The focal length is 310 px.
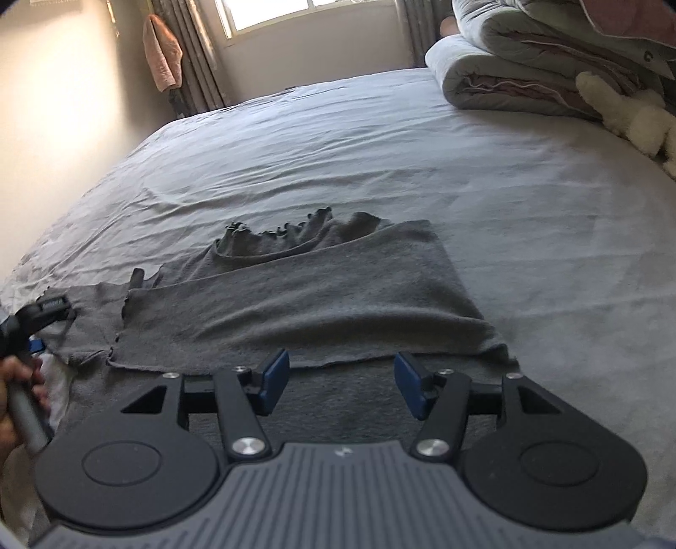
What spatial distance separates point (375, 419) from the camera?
0.533 ft

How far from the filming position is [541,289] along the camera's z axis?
202 millimetres

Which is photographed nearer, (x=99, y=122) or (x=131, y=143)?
(x=99, y=122)

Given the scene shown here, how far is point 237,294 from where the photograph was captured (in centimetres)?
26.0

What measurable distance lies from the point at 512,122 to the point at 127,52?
2.615 metres

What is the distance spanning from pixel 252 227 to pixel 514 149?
1.221 ft

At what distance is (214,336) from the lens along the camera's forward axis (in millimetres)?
229

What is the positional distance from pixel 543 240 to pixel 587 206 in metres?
0.099

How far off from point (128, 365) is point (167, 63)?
2.440 m

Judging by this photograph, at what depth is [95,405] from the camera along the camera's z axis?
0.202m

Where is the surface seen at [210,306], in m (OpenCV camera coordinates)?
(-0.112, 0.022, 0.255)

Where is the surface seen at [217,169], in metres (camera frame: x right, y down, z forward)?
(-0.240, -0.217, 0.554)

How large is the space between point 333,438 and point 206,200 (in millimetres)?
408

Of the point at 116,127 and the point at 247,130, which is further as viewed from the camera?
the point at 116,127

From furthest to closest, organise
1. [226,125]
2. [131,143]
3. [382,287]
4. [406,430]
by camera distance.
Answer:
[131,143], [226,125], [382,287], [406,430]

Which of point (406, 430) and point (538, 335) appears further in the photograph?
point (538, 335)

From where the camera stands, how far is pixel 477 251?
248 mm

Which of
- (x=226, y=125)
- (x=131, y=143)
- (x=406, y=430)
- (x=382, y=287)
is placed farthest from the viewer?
(x=131, y=143)

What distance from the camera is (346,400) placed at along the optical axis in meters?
0.173

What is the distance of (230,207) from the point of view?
1.345 feet

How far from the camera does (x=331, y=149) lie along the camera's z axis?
48.4 centimetres

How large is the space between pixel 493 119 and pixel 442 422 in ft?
1.901

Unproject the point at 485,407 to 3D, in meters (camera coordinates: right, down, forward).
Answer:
(0.043, 0.038, 0.081)
